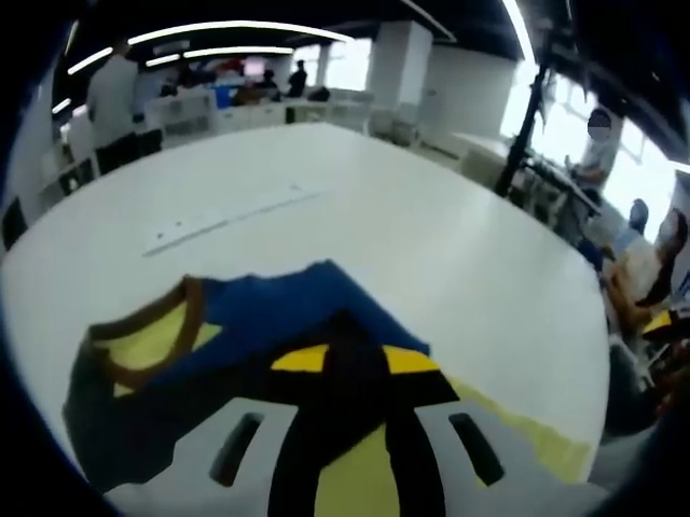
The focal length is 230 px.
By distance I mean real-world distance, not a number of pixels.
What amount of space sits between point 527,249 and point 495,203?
0.188 metres

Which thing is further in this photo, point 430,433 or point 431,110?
point 431,110

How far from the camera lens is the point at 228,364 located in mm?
136

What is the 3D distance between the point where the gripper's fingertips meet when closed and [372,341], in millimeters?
50

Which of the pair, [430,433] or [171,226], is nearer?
[430,433]

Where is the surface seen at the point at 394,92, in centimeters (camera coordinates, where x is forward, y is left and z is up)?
(327.5, -71.0, 282.7)

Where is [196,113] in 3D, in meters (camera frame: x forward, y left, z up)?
(1.091, 1.090, 0.967)

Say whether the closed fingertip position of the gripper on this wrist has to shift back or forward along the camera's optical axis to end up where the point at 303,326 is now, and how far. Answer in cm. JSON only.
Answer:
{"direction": "forward", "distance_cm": 4.8}

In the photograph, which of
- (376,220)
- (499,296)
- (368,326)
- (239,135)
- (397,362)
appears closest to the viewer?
(397,362)

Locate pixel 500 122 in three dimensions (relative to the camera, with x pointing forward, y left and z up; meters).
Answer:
(3.129, -2.761, 2.451)

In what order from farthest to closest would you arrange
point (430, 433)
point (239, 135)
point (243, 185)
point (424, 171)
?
1. point (239, 135)
2. point (424, 171)
3. point (243, 185)
4. point (430, 433)

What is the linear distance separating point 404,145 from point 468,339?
3.403m

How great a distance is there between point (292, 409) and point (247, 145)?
2.195ft

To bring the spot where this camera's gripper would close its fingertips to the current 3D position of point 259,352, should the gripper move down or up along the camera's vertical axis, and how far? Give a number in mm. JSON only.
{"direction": "down", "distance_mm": 24}

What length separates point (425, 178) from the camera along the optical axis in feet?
1.680

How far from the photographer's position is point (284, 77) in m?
4.171

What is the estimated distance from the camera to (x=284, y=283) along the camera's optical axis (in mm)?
208

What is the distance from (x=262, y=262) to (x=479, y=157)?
2.207 metres

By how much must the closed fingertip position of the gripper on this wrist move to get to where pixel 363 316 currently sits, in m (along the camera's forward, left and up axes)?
(0.062, -0.011, -0.002)

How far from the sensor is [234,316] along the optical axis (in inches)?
6.67

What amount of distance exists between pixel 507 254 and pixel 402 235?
186 millimetres

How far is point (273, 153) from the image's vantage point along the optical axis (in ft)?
1.679

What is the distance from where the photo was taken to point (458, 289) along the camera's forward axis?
243 millimetres

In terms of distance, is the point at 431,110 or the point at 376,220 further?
the point at 431,110

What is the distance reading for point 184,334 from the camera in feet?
0.474

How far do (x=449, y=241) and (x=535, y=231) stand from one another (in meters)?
0.311

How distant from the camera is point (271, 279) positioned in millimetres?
209
